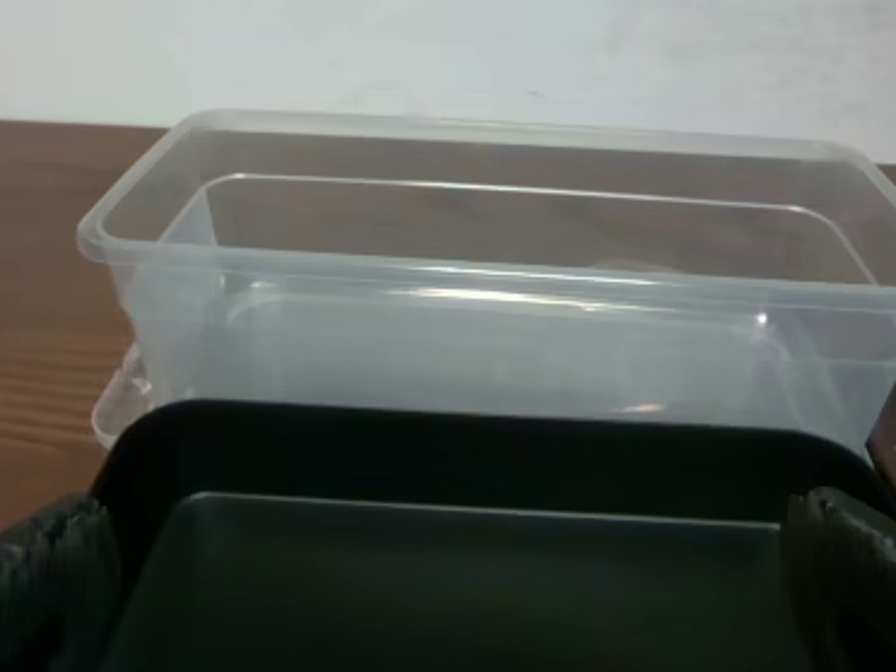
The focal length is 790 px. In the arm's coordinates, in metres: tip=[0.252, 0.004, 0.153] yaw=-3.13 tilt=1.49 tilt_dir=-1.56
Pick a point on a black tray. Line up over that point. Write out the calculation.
Black tray: at (369, 547)
Where the gripper would land: below the image
Gap right in the image ~ -0.020 m
Gap up in the image ~ 0.125 m
Image right, in the arm's axes = (cos(yaw), sin(yaw)) = (cos(-3.13), sin(-3.13)) = (-1.000, -0.012)
Image up, in the arm's axes = (-sin(yaw), cos(yaw)) = (0.012, -1.000)
Move = gap right * image right + gap up * image up = -0.020 * (-1.000, -0.012) + 0.125 * (0.012, -1.000) = (0.022, -0.125) m
Goal = tip + move = (0.252, 0.004) + (0.022, -0.125) = (0.274, -0.121) m
Distance to move = sqrt(0.022**2 + (-0.125)**2) = 0.127 m
Lined up to begin with (within 0.02 m)? 0.127 >= 0.02, so no
